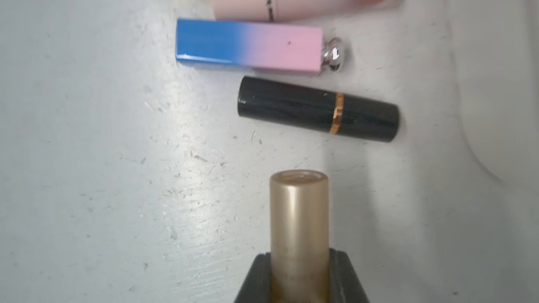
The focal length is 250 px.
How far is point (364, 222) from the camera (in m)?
0.14
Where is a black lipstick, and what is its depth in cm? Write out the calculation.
Pixel: (317, 110)
Opposite edges: (238, 95), (399, 125)
Size in pixels = √((399 - 238)² + (125 - 95)²) = 164 px
Physical size ≈ 8.1 cm
Depth = focal length × physical size / size in pixels = 250 × 8.1 / 164 = 12.3 cm
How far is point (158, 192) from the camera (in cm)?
13.7
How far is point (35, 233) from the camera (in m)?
0.14
